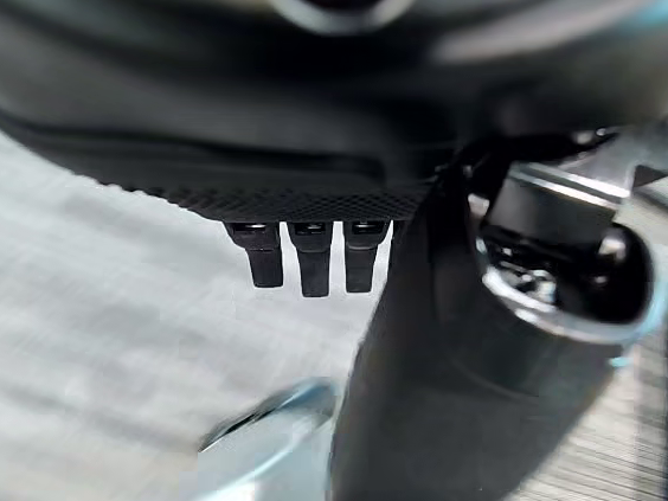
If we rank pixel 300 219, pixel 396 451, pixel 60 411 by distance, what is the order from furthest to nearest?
pixel 60 411 > pixel 300 219 > pixel 396 451

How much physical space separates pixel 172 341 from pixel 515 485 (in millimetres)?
593

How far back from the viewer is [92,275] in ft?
1.941

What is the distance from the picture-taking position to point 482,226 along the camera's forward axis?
0.055 meters

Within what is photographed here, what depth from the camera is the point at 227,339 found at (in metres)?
0.587

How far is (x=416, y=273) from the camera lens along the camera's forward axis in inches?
2.40

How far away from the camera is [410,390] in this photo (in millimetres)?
62

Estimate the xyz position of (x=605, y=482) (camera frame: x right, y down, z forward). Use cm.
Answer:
(51.0, 43.6, 64.3)

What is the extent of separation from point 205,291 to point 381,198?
0.580 meters

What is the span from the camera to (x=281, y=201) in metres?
0.082

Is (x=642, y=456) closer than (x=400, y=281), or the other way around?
(x=400, y=281)

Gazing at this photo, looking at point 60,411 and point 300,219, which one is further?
point 60,411

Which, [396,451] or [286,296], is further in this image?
[286,296]

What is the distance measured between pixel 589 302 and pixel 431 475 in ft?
0.151

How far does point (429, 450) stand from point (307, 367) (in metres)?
0.545

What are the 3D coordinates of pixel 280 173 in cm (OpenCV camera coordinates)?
(-1.0, -1.5, 6.9)

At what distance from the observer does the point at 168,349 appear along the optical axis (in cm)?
57.0

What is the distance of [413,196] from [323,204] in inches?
0.81

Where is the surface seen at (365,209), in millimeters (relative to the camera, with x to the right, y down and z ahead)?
(7, -10, 84)

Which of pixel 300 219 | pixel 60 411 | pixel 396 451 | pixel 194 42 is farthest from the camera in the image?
pixel 60 411

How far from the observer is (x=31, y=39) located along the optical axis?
4.8 centimetres

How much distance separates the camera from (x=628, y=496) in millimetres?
640
